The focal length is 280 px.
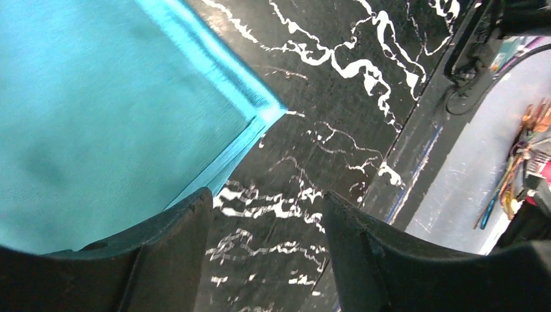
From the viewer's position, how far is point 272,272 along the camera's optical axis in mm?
281

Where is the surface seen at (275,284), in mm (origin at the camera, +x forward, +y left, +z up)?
(290, -5, -130)

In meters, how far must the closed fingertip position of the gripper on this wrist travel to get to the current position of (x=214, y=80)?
0.079

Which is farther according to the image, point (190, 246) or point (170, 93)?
point (170, 93)

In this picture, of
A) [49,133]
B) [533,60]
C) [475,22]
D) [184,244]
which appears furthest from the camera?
[533,60]

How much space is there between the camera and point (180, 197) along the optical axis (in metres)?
0.192

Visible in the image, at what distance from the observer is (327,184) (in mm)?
275

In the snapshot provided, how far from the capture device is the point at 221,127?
188mm

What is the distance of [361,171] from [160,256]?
0.252 m

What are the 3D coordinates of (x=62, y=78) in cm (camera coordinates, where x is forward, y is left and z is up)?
(14.0, 10.5, 4.1)

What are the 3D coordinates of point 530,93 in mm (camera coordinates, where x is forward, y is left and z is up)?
(453, -424, 106)

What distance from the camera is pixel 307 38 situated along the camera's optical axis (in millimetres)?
206

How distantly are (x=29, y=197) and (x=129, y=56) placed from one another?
9.5cm

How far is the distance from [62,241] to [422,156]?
368 mm

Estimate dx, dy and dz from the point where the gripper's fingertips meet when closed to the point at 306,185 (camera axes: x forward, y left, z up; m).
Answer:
(0.111, -0.036, -0.007)

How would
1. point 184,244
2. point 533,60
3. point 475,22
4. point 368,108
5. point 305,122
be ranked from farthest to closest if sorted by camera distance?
point 533,60
point 475,22
point 368,108
point 305,122
point 184,244

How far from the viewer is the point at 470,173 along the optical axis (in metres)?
0.443

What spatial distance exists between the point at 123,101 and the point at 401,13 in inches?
9.31

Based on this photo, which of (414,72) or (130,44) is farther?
(414,72)

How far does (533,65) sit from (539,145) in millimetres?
198

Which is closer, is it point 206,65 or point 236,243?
point 206,65

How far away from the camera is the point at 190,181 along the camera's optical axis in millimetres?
193

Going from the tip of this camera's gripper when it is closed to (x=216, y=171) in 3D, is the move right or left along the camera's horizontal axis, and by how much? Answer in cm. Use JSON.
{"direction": "left", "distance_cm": 3.5}

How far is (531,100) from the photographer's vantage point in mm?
464

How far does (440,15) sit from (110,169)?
319 mm

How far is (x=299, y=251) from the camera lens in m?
0.290

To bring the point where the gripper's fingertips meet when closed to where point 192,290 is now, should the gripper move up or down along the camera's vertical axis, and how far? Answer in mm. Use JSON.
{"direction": "down", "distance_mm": 34}
